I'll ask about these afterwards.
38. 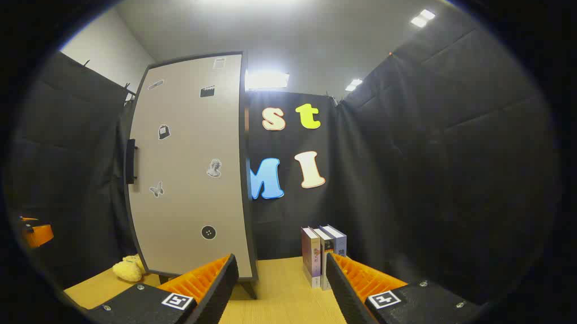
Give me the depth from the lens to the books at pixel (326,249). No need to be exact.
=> 49cm.
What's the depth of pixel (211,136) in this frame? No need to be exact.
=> 45cm.
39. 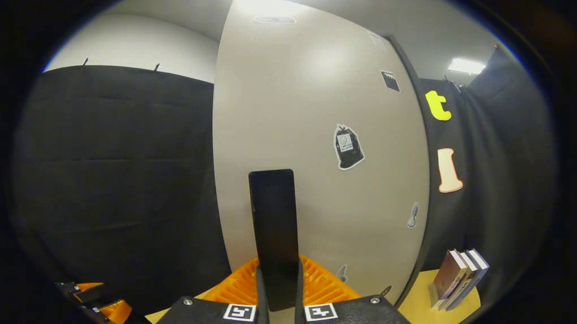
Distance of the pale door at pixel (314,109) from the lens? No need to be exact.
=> 17cm.
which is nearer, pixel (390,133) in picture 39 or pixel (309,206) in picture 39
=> Pixel (309,206) in picture 39.
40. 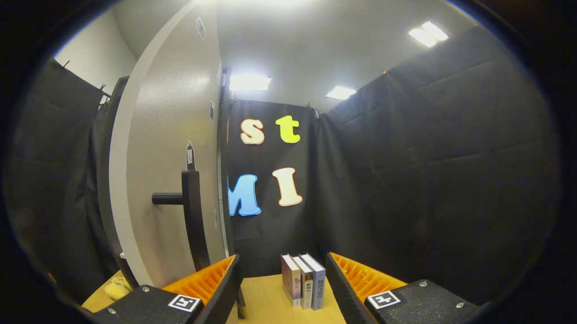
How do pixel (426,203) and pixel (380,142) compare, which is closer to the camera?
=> Pixel (426,203).
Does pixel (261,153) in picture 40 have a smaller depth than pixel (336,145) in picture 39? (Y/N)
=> N.
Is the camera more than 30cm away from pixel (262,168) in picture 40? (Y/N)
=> Y.
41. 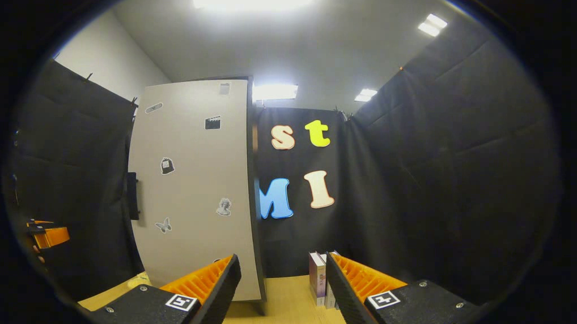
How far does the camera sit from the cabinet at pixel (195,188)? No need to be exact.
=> 30cm.
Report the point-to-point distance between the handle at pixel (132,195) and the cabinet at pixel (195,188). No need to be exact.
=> 16cm.
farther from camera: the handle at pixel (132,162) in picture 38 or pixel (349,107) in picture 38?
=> Pixel (349,107) in picture 38.
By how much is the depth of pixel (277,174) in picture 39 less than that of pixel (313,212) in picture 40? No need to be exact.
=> 28cm.
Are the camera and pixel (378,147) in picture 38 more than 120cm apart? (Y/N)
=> N.
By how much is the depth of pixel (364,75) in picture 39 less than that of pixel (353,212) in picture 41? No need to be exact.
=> 81cm.
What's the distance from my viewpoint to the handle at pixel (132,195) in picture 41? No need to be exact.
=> 27cm.
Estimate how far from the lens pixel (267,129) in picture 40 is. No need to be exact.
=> 43cm.
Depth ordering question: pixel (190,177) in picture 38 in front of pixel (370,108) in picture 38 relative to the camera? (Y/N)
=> Y.
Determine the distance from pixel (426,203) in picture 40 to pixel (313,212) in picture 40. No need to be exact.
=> 25cm.
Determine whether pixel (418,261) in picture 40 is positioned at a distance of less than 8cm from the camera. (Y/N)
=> N.
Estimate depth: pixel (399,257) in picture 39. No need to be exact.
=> 20cm.
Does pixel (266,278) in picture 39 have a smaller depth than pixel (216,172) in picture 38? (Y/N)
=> Y.
